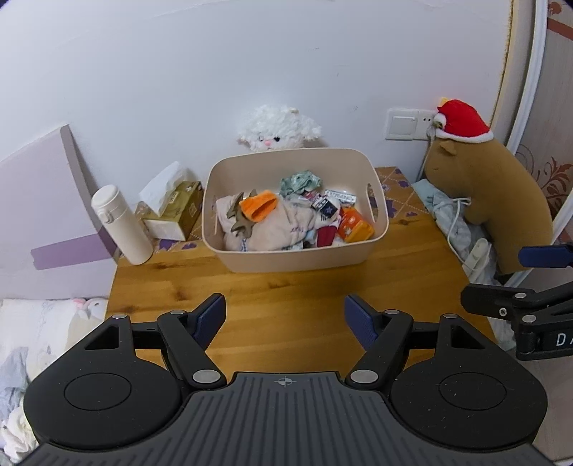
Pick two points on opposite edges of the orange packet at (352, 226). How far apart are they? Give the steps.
Actual span: about 5.3 cm
Edges: (341, 238), (362, 217)
Span in pixels = sqrt((362 - 341)^2 + (238 - 217)^2) = 30 px
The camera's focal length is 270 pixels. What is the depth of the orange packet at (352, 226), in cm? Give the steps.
Depth = focal length * actual span / span in pixels = 270 * 5.3 / 30 = 47.7 cm
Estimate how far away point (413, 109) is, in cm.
56.5
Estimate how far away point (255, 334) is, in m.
0.421
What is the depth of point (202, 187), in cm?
62.8
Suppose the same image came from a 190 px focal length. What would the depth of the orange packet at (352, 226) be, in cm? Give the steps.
Depth = focal length * actual span / span in pixels = 190 * 5.3 / 30 = 33.6 cm
